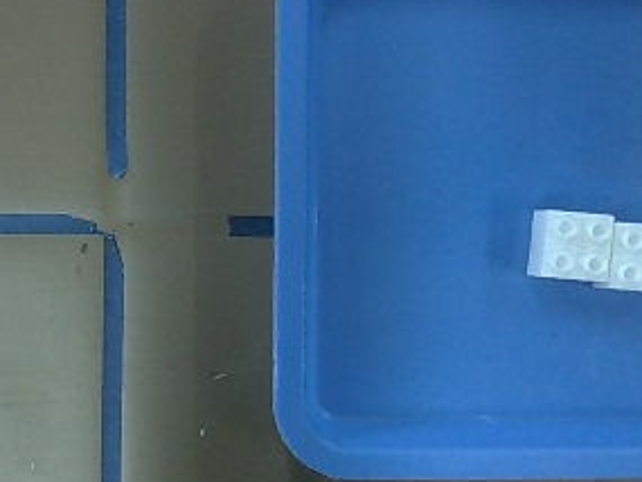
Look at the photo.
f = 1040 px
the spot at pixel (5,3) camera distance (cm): 49.6
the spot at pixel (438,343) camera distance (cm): 52.8
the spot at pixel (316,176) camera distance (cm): 51.7
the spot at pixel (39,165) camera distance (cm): 49.8
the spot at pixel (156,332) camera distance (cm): 50.7
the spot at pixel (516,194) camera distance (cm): 53.5
